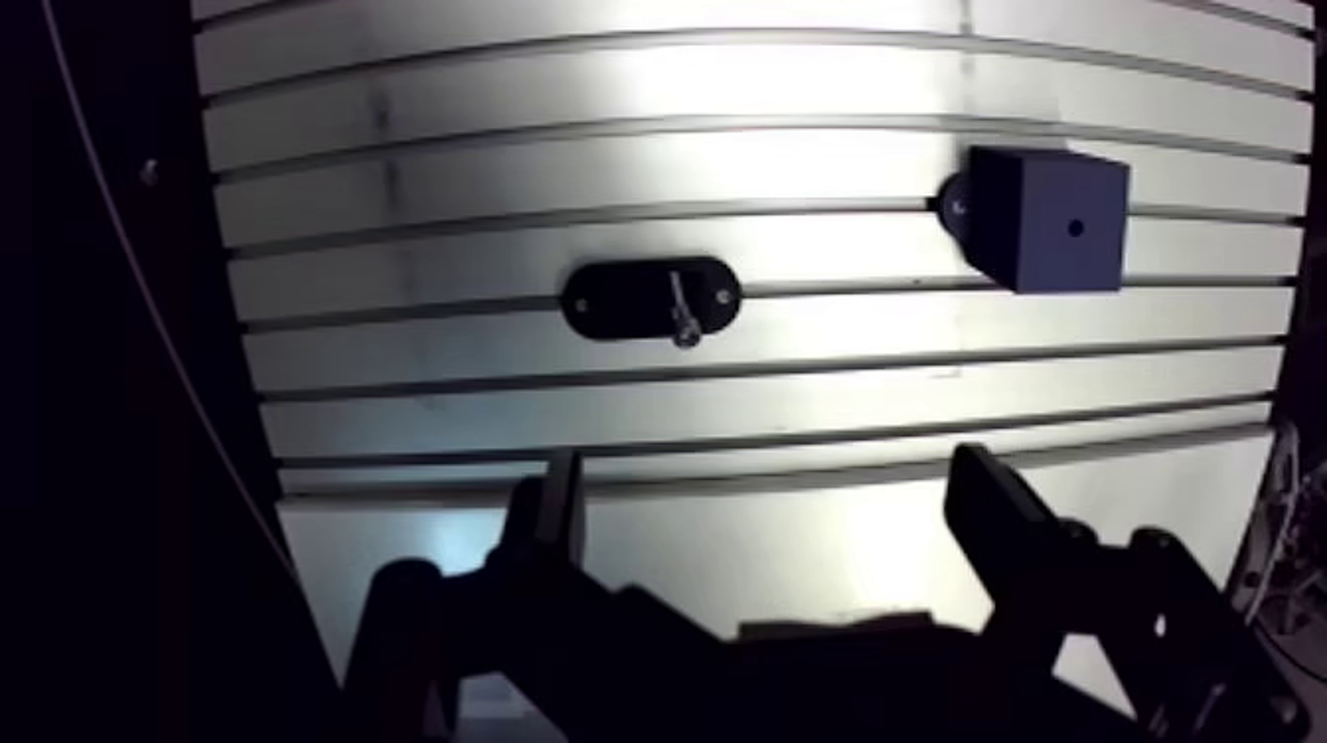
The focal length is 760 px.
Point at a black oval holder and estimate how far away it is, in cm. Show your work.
Location: (652, 299)
Edge pixels: (559, 306), (741, 299)
Span in pixels = sqrt((741 - 559)**2 + (306 - 299)**2) = 182 px
True span ~ 10.6 cm
Distance from the camera = focal length * true span / span in pixels = 760 * 10.6 / 182 = 44.3 cm
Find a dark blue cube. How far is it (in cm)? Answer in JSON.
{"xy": [1047, 216], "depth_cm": 35.6}
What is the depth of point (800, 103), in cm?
40.3
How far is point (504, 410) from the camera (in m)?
0.47
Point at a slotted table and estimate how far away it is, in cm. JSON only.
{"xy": [496, 415], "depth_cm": 47.5}
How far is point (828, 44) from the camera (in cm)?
39.1
